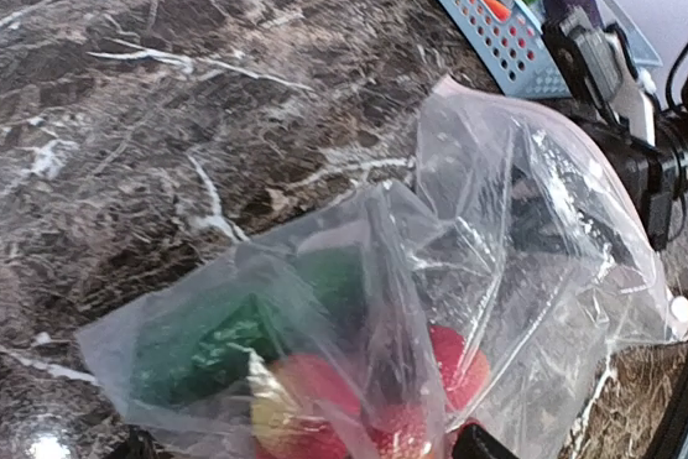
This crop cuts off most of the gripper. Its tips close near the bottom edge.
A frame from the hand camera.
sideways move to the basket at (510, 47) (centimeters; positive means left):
-19.1
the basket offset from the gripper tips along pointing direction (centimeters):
30.8
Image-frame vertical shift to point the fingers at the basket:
up
